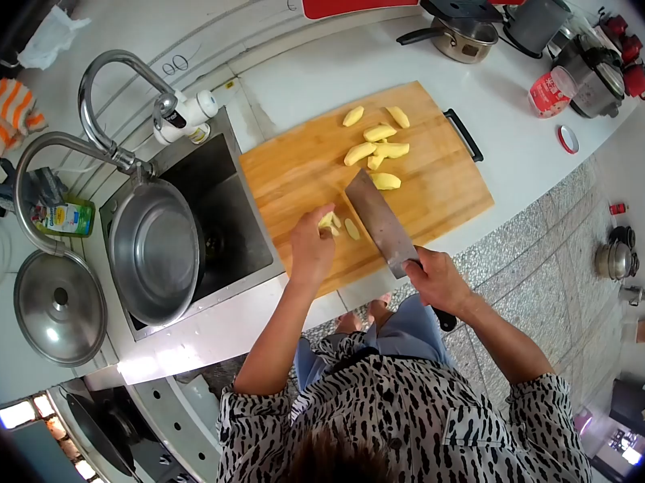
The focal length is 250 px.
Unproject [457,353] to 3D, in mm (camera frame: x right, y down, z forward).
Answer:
(799, 681, 1223)

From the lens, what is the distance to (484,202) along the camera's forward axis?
387 millimetres

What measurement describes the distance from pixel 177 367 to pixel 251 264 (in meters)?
0.346

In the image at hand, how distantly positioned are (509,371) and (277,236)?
0.430m

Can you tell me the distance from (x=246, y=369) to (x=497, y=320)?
0.334 metres

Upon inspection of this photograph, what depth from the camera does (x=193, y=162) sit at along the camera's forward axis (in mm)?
687

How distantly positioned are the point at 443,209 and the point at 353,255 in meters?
0.179

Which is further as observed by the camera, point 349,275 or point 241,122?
point 241,122

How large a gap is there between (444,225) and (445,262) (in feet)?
0.421

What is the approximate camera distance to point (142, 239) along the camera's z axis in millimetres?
572

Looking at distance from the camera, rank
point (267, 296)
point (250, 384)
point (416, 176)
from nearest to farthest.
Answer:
1. point (250, 384)
2. point (416, 176)
3. point (267, 296)

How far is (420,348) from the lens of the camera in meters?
0.403

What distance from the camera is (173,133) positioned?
1.339 feet

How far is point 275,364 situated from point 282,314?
0.069m

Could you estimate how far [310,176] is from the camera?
42.1 cm

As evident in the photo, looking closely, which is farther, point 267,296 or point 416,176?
point 267,296

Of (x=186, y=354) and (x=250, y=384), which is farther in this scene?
(x=186, y=354)

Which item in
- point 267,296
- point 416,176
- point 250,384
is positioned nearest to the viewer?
point 250,384

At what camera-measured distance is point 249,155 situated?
1.438 feet

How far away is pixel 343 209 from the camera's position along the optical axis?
16.27 inches

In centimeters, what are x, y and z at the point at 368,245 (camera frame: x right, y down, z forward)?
(7.6, 0.7, 40.7)

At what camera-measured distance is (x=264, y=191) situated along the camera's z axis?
424 millimetres

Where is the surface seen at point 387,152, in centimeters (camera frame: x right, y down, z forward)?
(11.1, -15.3, 39.6)
